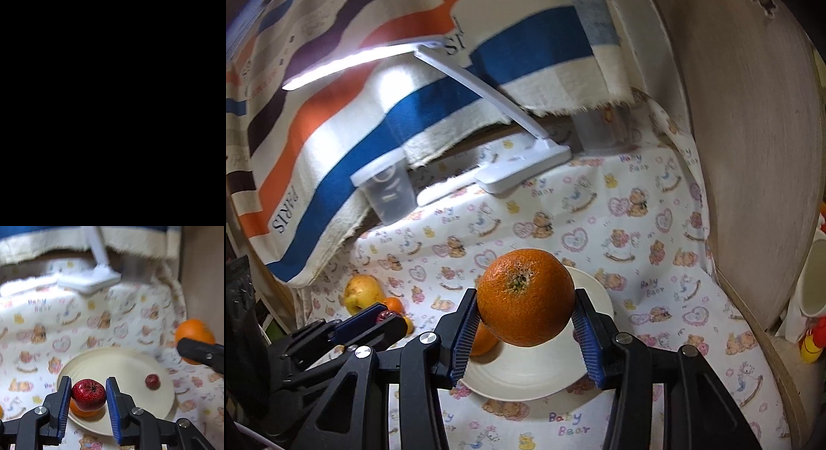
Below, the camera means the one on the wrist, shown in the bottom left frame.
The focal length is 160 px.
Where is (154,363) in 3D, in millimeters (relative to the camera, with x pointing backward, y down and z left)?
(-300, 49, -83)

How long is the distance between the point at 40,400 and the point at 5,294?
0.195 metres

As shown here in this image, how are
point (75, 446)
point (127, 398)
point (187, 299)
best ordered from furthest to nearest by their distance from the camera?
point (187, 299), point (75, 446), point (127, 398)

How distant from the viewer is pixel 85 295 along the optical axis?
10.68 inches

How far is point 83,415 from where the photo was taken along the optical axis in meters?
0.194

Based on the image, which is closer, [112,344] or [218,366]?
[218,366]

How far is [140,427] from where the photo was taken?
68 millimetres

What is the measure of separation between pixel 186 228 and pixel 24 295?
419 mm

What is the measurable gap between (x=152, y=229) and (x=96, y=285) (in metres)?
0.155

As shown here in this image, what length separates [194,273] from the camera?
341 millimetres

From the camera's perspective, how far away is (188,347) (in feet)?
0.442

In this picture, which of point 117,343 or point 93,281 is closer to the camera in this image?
point 93,281

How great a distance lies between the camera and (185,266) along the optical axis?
1.171 feet

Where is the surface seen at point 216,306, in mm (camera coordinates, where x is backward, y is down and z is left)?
(-312, -75, -255)

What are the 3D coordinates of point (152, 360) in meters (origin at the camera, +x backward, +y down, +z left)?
(-0.304, 0.044, -0.082)

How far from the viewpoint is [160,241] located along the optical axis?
0.252 metres

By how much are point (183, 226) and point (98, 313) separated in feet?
1.112

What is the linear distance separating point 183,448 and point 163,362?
347 millimetres

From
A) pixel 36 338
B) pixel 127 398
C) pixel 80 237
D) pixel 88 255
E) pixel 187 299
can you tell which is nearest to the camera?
pixel 127 398

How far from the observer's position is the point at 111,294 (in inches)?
11.83

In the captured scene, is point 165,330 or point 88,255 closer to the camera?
point 88,255

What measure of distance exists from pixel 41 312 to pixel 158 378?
23.1cm

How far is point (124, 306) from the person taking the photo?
330mm
